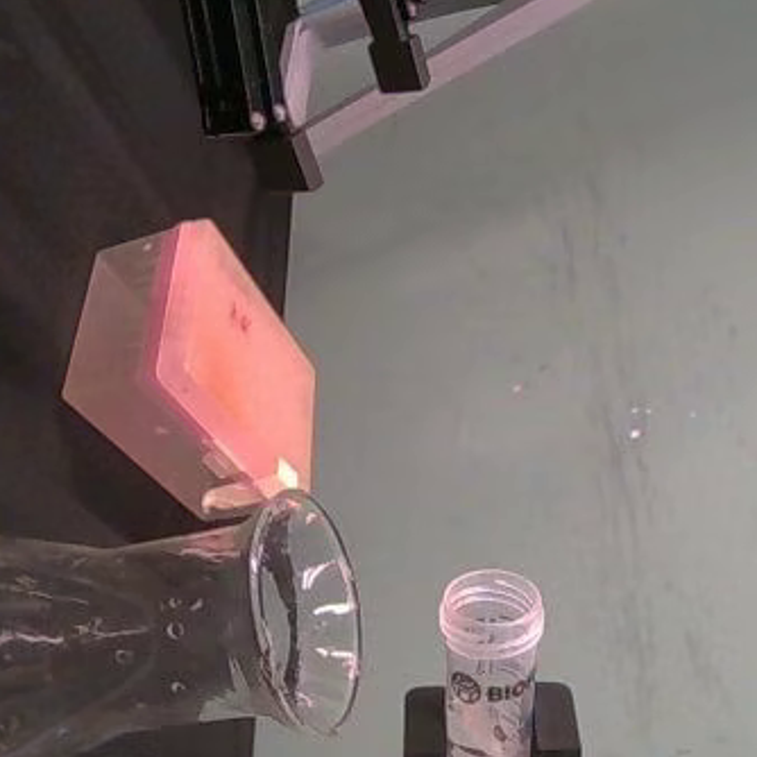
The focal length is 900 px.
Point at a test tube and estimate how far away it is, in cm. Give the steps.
Location: (495, 692)
Edges: (445, 730), (531, 730)
Span in the image = 531 − 445 = 86 px
Real span ≈ 1.4 cm
Distance from the camera = focal length × real span ÷ span in the image = 900 × 1.4 ÷ 86 = 14.7 cm
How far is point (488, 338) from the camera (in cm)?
94.8
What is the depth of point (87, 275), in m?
0.37
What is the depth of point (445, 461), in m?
0.89
